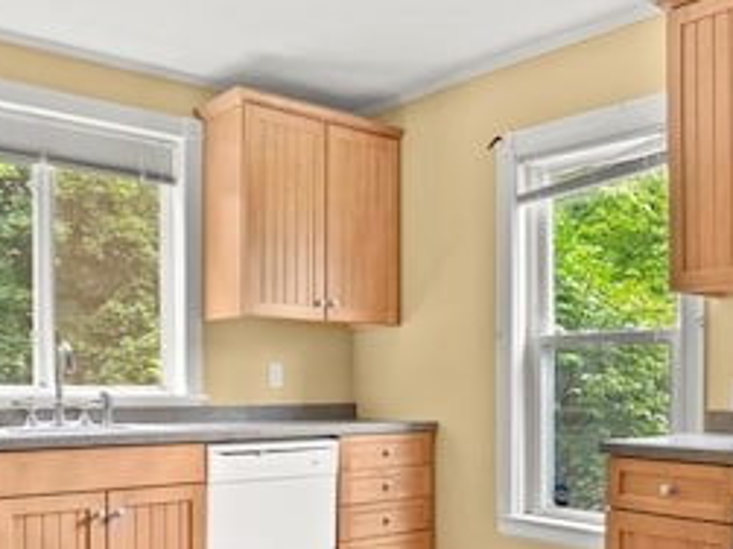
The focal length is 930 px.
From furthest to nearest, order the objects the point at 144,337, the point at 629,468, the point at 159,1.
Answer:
the point at 144,337, the point at 159,1, the point at 629,468

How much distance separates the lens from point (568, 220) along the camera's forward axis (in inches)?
154

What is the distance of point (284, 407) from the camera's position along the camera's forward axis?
14.9 feet

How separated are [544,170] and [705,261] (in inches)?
46.8

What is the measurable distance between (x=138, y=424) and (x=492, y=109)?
2042 millimetres

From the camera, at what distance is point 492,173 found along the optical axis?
412cm

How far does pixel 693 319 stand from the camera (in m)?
3.21

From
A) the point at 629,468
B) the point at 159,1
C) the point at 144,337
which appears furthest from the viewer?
the point at 144,337

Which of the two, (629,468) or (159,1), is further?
(159,1)

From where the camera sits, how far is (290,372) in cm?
458

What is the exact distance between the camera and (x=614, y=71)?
11.9 ft

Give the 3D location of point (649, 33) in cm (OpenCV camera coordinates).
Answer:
(107, -89, 351)

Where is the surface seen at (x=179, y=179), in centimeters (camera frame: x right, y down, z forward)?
(-82, -41, 435)

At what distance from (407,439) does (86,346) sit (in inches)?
56.9

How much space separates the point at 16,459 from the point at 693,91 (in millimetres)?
2512

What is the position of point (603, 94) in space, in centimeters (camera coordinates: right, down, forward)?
(94, -70, 368)

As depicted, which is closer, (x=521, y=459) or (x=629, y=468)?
(x=629, y=468)

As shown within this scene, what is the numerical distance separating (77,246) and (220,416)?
962mm

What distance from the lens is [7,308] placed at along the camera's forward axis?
388 cm

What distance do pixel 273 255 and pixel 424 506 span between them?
1.34 meters

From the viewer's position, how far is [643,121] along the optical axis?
11.4ft

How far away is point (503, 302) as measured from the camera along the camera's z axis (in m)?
3.98
